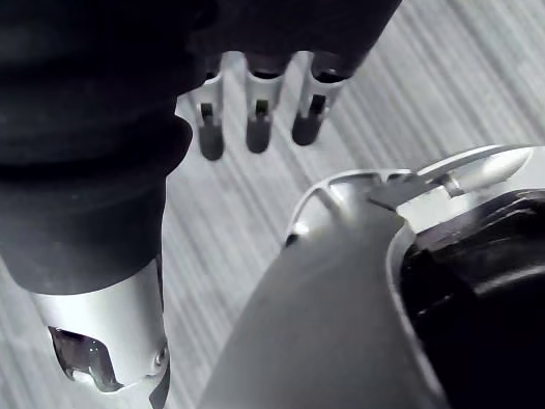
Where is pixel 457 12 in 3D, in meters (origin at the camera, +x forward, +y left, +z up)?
(0.589, -0.346, 0.359)

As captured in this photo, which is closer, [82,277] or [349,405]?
[82,277]

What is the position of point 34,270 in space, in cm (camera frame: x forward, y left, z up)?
(8.1, 6.3, -1.7)

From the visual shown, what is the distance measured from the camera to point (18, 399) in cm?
73.8

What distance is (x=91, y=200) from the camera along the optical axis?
0.072 metres

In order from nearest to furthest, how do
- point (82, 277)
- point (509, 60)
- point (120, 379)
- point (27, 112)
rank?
point (27, 112), point (82, 277), point (120, 379), point (509, 60)

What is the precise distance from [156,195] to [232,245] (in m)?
0.573

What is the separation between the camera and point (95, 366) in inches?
3.89

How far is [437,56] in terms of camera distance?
0.592 meters

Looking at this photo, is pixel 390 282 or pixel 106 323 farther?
pixel 390 282

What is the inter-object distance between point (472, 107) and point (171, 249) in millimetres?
660

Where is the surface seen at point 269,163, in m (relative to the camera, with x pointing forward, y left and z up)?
(0.641, 0.006, 0.085)

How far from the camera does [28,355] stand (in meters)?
0.735

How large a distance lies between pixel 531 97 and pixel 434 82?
16.6 centimetres

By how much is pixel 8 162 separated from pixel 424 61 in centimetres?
68.3

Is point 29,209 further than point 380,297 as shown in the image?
No

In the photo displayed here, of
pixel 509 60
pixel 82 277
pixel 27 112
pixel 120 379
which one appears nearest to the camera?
pixel 27 112

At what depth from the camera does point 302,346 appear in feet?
0.418

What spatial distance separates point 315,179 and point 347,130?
0.372ft

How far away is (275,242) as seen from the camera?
0.638 meters

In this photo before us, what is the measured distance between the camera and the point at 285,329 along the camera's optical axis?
14.3cm

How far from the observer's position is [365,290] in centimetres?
12.1

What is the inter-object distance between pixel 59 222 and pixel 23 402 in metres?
0.995
